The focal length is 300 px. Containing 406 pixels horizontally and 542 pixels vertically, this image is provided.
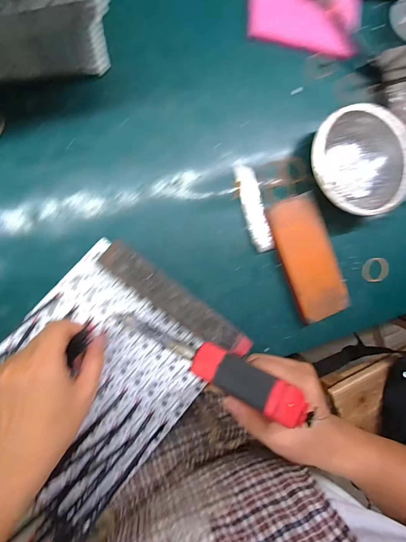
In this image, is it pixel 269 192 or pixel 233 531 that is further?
pixel 269 192

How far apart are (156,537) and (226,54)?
1.641ft

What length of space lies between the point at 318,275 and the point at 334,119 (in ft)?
0.589

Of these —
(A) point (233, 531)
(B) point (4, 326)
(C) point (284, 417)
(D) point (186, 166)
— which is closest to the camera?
(C) point (284, 417)

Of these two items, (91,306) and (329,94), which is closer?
(91,306)

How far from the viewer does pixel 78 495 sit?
313mm

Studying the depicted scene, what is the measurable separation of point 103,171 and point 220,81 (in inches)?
7.02

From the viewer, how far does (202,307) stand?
0.327 meters

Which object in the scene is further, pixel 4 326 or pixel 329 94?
pixel 329 94

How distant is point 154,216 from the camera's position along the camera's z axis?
0.334 m

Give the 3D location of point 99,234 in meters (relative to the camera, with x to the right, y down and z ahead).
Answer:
(-0.113, -0.040, 0.325)

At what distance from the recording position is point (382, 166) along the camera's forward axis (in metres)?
0.375

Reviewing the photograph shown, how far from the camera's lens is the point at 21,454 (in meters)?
0.227

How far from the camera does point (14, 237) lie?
0.309 meters

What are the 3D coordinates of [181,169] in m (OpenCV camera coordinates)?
(-0.025, -0.118, 0.345)

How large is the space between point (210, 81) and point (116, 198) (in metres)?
0.183

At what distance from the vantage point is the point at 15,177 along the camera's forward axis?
30.5 cm

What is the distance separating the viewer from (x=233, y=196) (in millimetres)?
356

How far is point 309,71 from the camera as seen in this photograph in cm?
37.9

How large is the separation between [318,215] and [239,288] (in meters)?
0.129

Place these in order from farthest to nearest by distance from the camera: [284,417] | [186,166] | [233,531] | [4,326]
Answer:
[186,166]
[4,326]
[233,531]
[284,417]

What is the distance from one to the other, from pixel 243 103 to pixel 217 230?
16.1cm

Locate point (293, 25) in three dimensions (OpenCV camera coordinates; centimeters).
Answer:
(11.4, -30.7, 37.1)
